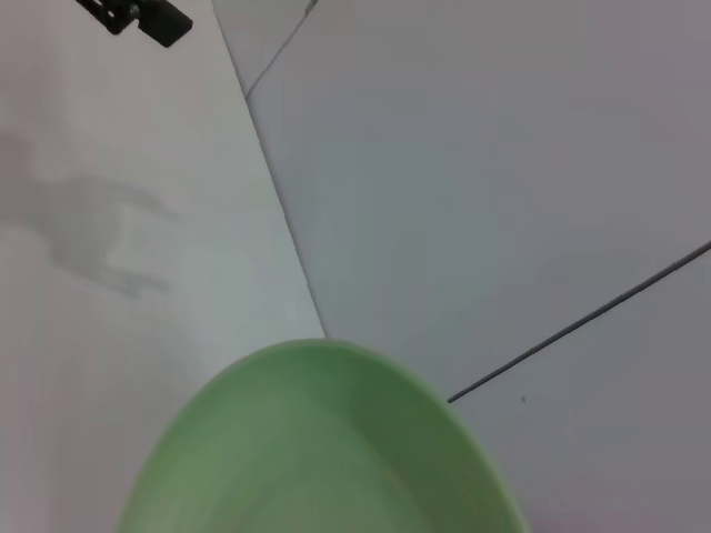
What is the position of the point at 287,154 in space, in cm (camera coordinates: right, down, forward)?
(-7.6, -11.4, 67.7)

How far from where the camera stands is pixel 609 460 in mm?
417

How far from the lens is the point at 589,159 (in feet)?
1.438

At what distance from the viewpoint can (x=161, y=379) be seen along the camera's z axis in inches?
18.72

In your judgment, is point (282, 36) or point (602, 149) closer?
point (602, 149)

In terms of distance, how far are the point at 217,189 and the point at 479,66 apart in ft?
0.864

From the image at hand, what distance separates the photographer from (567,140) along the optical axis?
0.451 m

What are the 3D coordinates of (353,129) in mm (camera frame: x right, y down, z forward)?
(-8, -125, 606)

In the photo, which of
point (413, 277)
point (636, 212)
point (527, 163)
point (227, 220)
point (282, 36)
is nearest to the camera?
point (636, 212)

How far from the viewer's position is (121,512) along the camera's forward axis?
40.8 centimetres

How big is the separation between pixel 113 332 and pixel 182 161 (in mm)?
202

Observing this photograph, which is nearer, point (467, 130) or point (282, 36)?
point (467, 130)

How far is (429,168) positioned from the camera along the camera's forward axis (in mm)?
537

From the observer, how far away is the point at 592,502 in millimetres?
423

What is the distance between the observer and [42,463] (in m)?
0.393

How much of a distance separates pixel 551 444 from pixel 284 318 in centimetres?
25.0

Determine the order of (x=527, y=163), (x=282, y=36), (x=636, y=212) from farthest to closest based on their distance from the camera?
(x=282, y=36) → (x=527, y=163) → (x=636, y=212)

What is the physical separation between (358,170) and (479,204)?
139 millimetres

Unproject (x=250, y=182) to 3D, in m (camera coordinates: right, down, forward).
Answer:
(-0.110, -0.084, 0.660)

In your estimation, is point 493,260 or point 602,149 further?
point 493,260

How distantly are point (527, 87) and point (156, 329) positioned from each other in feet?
1.045

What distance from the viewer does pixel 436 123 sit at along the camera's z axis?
0.535 meters

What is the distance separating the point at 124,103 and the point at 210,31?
0.198m
